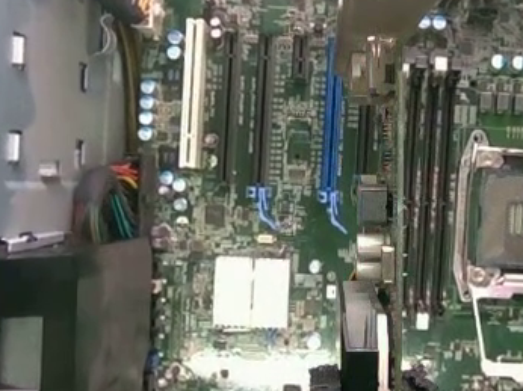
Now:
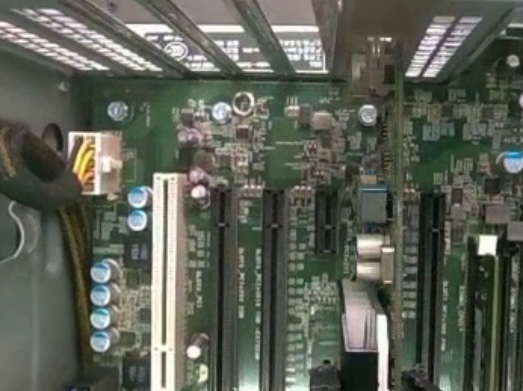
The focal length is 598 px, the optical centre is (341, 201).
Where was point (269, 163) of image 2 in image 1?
[263, 20]
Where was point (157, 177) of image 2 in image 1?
[189, 21]
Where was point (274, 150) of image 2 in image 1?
[266, 11]
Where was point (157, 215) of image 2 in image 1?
[188, 47]
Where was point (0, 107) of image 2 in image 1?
out of view
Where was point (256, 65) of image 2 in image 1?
out of view
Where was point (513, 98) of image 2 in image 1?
out of view
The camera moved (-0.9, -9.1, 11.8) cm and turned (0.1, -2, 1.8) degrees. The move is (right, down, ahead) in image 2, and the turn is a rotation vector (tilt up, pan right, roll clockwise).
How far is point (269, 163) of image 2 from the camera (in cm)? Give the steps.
Same point in image 1: (263, 20)
Lens distortion: small
Without the rotation = (263, 20) rotated by (-0.1, 2, -1.8) degrees = (279, 24)
Parallax in y = 24 − 163 = -139 px
Pixels from centre = 24 − 201 = -177 px
Depth = (focal length × move down − pixels from centre × move ahead) / parallax = (598 × (-9.1) − (-177) × 11.8) / (-139) = (-5441.8 − (-2088.6)) / (-139) = -3353.2 / (-139) = 24.1 cm
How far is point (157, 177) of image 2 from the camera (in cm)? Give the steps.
Same point in image 1: (189, 21)
Lens distortion: small
Without the rotation = (189, 21) rotated by (-0.1, 2, -1.8) degrees = (206, 28)
Parallax in y = 28 − 177 = -149 px
Pixels from centre = 28 − 201 = -173 px
Depth = (focal length × move down − pixels from centre × move ahead) / parallax = (598 × (-9.1) − (-173) × 11.8) / (-149) = (-5441.8 − (-2041.4)) / (-149) = -3400.4 / (-149) = 22.8 cm
